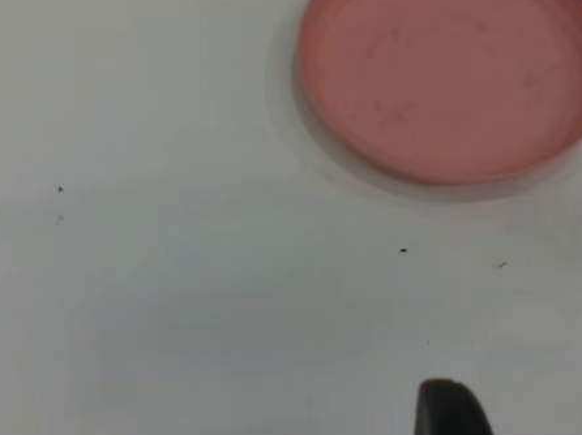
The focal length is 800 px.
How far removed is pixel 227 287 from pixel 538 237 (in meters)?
0.186

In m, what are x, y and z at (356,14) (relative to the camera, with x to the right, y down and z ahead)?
(0.045, -0.138, 0.556)

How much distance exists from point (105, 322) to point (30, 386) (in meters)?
0.052

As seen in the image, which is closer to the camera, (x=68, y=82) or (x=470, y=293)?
(x=470, y=293)

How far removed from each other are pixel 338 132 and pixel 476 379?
0.560 feet

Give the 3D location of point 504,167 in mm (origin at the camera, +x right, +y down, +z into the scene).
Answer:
(131, -31, 499)

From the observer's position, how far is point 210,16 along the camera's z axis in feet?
1.843

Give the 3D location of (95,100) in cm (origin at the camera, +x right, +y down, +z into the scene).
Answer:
(-12.8, -7.6, 52.6)

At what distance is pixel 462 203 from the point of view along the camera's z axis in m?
0.491

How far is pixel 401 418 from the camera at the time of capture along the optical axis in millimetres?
425

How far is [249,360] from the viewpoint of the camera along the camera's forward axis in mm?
441

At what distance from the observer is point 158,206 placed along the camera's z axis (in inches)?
19.20

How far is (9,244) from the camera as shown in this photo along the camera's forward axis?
474 mm

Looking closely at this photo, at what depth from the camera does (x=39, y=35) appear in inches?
21.71

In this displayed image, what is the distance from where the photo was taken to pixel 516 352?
1.459 feet

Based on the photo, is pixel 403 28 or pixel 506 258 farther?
pixel 403 28

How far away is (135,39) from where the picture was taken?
55.1 centimetres

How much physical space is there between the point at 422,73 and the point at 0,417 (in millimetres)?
334

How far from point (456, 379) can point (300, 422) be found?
0.088 meters

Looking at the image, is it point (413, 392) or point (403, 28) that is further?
point (403, 28)

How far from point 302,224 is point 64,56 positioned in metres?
0.204
